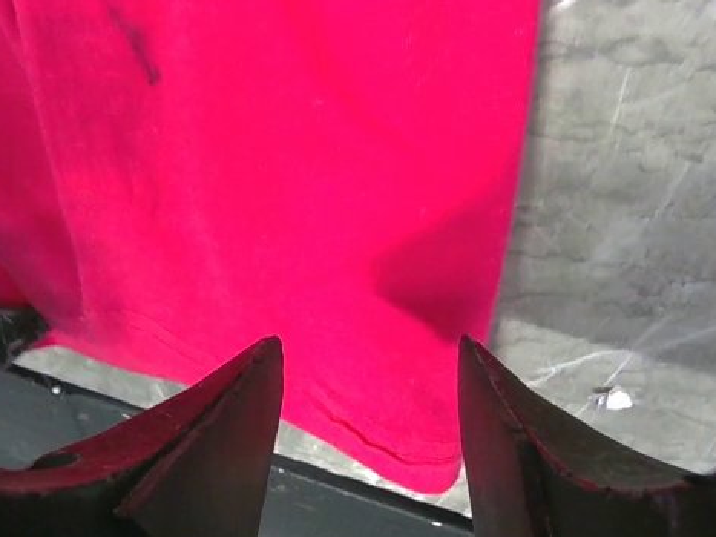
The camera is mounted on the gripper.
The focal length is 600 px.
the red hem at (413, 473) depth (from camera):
20 cm
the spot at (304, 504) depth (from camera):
25 cm
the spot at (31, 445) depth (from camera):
32 cm
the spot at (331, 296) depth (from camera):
17 cm
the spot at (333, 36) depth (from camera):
14 cm
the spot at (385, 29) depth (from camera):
13 cm
